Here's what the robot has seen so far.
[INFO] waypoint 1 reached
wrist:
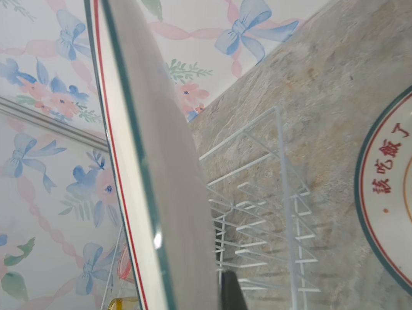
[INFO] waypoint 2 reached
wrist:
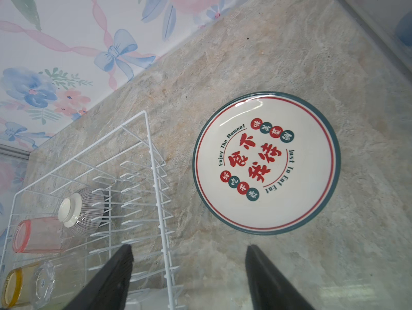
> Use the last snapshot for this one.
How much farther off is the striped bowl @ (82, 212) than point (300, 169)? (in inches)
3.8in.
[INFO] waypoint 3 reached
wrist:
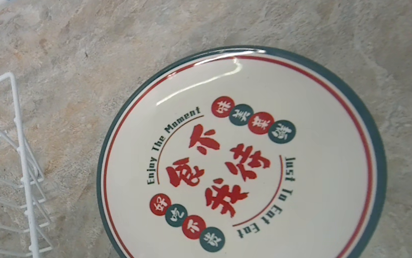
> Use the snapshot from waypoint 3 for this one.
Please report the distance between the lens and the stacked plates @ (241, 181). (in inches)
11.7in.
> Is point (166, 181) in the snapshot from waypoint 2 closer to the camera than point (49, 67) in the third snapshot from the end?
Yes.
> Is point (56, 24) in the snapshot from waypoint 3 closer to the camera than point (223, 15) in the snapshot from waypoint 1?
Yes.
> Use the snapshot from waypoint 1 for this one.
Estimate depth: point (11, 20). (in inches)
23.6in.
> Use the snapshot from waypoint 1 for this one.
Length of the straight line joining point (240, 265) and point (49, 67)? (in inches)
27.3in.
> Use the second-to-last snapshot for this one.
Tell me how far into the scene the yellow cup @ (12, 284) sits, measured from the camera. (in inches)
11.9in.
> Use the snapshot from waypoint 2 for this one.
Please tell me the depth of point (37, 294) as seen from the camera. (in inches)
10.7in.
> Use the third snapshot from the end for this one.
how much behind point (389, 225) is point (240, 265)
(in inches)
5.5in.
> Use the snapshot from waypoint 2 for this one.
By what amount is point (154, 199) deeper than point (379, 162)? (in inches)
4.8in.
